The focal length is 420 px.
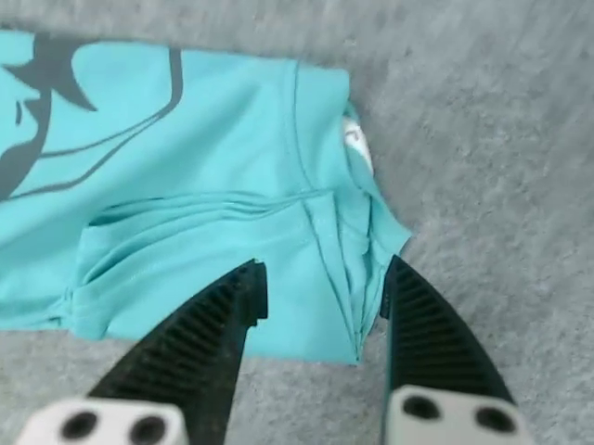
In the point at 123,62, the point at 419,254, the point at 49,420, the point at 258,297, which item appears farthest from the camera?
the point at 419,254

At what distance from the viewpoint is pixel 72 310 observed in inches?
7.61

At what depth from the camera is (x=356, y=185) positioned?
0.603 feet

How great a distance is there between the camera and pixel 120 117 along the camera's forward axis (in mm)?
170

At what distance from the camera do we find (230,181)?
18.2 cm

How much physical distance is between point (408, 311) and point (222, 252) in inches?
3.87

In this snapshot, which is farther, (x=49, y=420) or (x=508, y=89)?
(x=508, y=89)

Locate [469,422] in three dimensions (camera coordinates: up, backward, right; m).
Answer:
(-0.035, -0.072, 0.030)

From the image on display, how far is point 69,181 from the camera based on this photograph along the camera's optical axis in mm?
175

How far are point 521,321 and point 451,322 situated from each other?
0.142 metres

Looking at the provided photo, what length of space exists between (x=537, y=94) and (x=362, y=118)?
0.076 m

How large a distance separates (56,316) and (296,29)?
0.168 meters

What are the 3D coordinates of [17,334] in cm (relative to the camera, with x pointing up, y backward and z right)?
(-5.6, -20.3, -13.2)

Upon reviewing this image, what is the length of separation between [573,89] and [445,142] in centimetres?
5.8

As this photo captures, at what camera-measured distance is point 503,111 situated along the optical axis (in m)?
0.183

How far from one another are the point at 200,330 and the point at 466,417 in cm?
6.0

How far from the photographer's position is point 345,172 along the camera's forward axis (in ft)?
0.588

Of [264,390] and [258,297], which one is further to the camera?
[264,390]

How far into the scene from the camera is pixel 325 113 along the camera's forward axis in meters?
0.171

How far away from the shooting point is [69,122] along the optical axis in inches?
6.72

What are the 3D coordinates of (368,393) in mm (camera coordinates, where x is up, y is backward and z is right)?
(-94, -225, 41)

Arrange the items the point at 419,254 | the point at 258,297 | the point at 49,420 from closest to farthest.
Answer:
the point at 49,420, the point at 258,297, the point at 419,254

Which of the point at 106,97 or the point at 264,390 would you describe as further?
the point at 264,390
